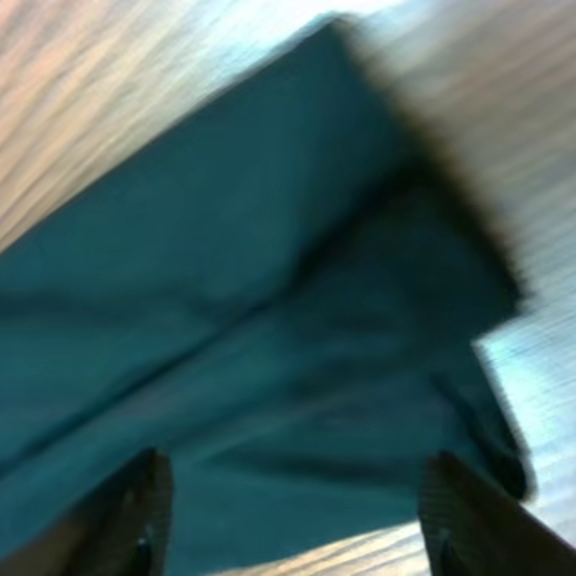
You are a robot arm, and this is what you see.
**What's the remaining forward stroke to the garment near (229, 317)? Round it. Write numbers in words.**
Nine centimetres

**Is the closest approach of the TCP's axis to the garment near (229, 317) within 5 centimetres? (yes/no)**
Yes

